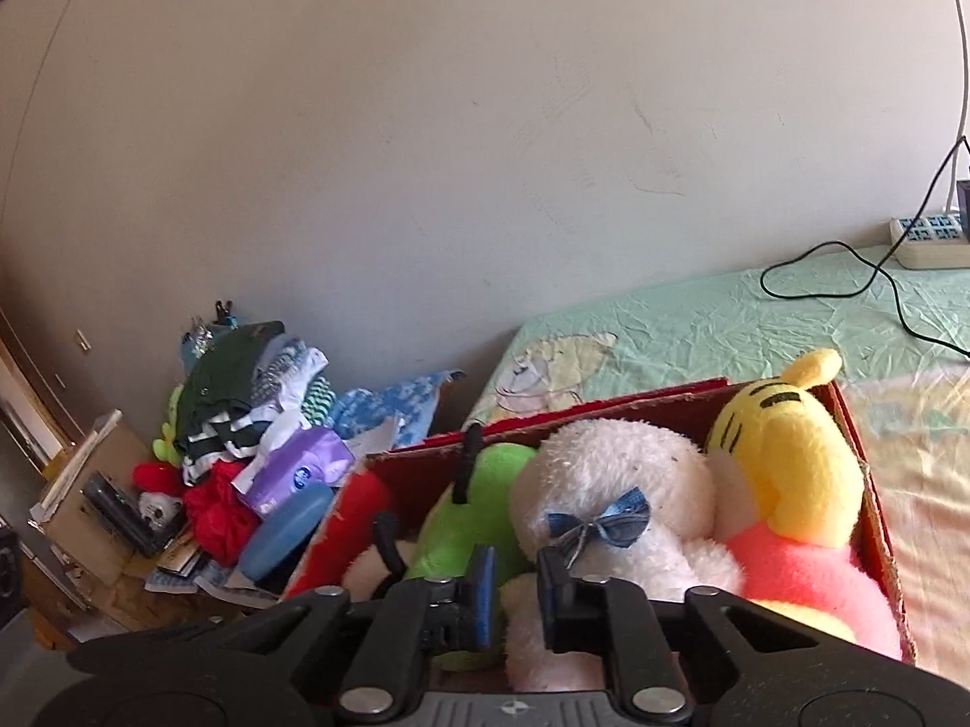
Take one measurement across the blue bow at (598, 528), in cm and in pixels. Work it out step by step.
True size ≈ 3.4 cm
Edges: (555, 541), (649, 513)
Size in the image = √((649 - 555)² + (541 - 513)²) = 98 px
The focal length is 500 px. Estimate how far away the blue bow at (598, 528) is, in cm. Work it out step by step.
Distance from the camera = focal length · true size / size in the image = 500 · 3.4 / 98 = 17.3 cm
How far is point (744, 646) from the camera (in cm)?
6.6
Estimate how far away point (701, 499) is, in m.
0.169
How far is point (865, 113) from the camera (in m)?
0.388
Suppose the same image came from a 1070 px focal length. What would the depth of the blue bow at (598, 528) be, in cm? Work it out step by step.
Distance from the camera = focal length · true size / size in the image = 1070 · 3.4 / 98 = 37.1 cm
